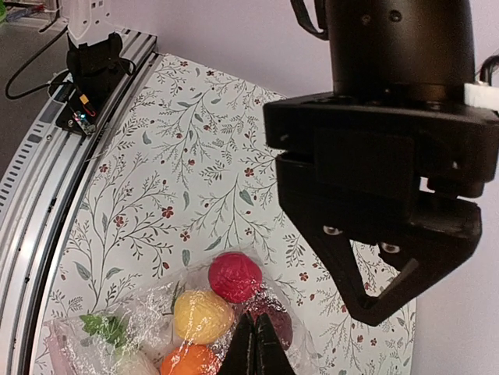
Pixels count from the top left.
For a two-finger grasp, how wide is the red ball at pixel [235, 276]?
a) 4 centimetres
b) 2 centimetres
c) 7 centimetres
Answer: c) 7 centimetres
How far are the food at pixel [195, 359] and the yellow ball at pixel [203, 316] from each other?
a) 23 centimetres
b) 9 centimetres
c) 6 centimetres
d) 15 centimetres
Answer: c) 6 centimetres
